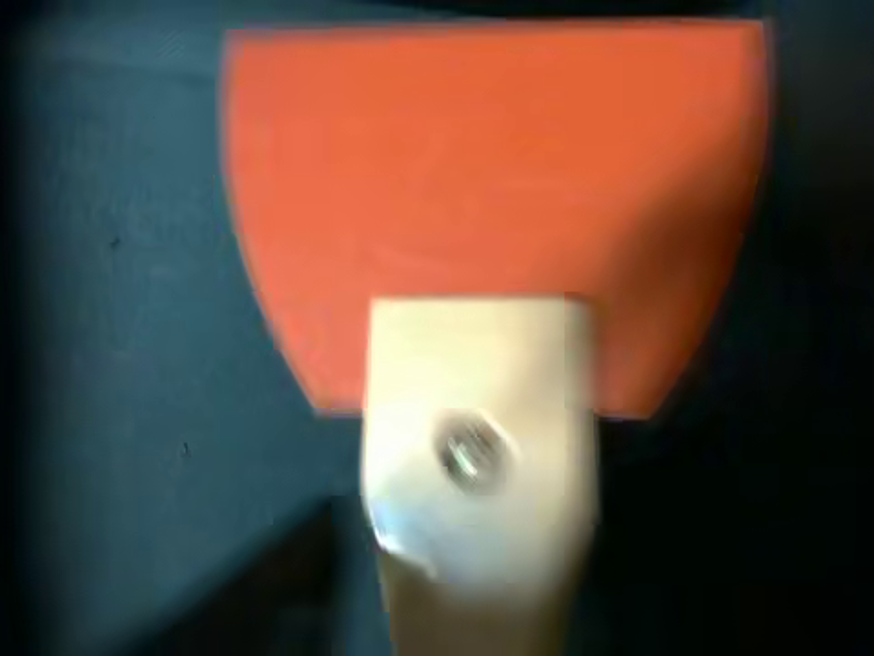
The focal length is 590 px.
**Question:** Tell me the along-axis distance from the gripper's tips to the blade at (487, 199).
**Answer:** 12 millimeters.

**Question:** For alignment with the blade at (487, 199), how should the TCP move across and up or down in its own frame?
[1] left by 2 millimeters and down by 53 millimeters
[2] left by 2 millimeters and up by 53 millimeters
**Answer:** 2

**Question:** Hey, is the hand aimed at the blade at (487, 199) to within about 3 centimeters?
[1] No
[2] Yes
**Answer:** 1

